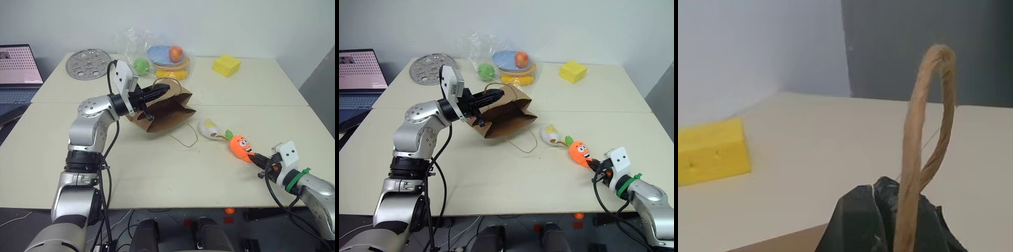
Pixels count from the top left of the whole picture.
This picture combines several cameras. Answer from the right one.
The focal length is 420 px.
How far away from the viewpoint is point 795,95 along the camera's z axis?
89.7cm

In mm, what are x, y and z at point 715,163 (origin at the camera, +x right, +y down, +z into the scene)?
(-178, 53, 565)

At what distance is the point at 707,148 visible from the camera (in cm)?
55.8

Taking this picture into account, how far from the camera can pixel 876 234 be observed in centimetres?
6.7

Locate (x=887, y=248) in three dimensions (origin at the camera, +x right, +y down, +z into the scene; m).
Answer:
(0.007, 0.020, 0.065)

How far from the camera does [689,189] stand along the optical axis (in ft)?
1.784

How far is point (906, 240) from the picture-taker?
0.064 m

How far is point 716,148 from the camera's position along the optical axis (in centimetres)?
56.3

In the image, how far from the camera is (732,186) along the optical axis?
1.766ft

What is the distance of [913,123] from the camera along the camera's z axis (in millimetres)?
70

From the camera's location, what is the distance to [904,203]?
0.222ft
